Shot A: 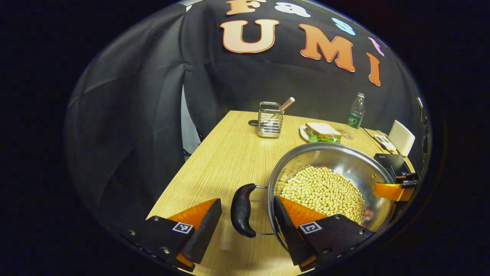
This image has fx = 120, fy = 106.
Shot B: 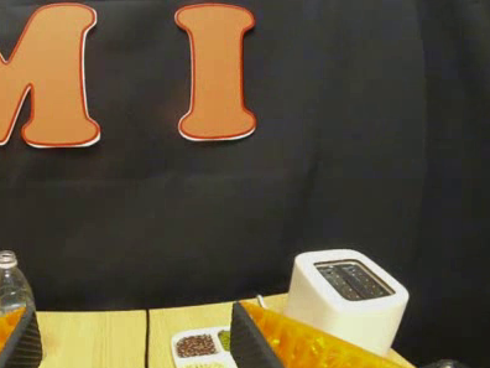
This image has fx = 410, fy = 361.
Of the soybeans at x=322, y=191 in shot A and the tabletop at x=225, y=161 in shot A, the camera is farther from the tabletop.
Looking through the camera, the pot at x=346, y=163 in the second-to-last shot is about 0.21 m away.
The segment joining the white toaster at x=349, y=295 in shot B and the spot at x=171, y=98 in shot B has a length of 0.49 m.
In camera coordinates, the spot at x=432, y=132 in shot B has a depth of 0.91 m.
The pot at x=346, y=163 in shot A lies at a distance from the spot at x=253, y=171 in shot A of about 0.22 m.
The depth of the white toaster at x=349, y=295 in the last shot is 0.48 m.
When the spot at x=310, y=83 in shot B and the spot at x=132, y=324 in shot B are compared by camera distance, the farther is the spot at x=310, y=83 in shot B.
